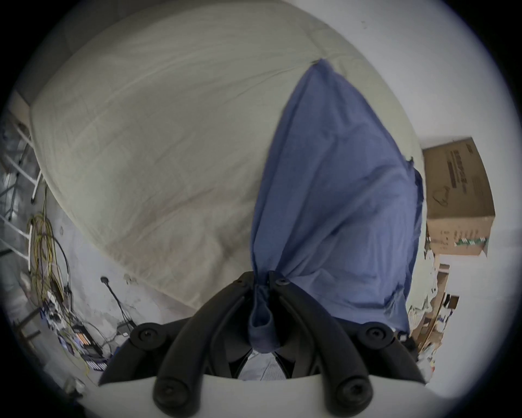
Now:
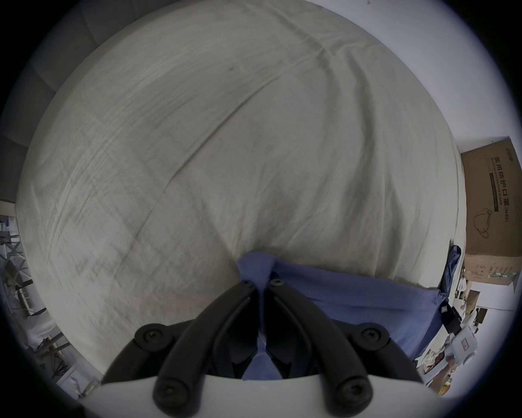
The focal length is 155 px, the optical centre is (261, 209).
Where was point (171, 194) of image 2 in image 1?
[283, 76]
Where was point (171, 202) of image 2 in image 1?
[284, 77]
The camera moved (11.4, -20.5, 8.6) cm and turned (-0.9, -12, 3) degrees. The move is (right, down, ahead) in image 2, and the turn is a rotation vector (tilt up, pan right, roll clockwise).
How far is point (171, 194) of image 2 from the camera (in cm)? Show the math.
In image 1: (283, 76)
Lens distortion: too large to triangulate
Depth ≈ 8.2 cm
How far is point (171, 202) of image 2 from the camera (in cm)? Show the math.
In image 1: (284, 77)
Lens distortion: too large to triangulate
Depth ≈ 8.1 cm
